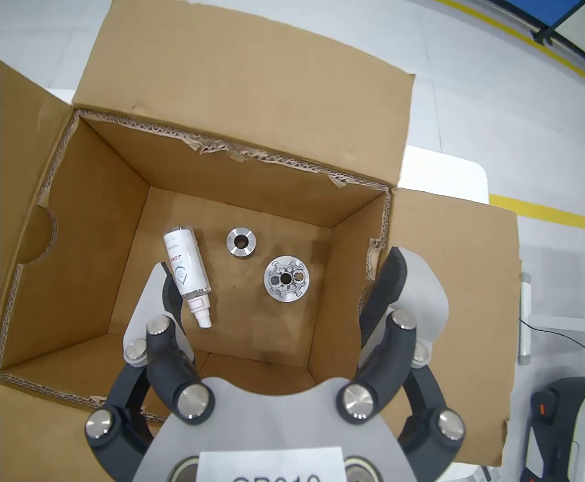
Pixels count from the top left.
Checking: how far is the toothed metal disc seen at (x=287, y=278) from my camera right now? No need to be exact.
33 cm

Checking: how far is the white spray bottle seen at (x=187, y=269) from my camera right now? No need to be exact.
30 cm

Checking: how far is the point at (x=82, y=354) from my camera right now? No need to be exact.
25 cm

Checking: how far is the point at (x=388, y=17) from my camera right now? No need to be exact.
131 cm

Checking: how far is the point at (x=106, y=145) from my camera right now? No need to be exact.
25 cm

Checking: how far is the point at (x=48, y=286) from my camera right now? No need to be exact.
21 cm

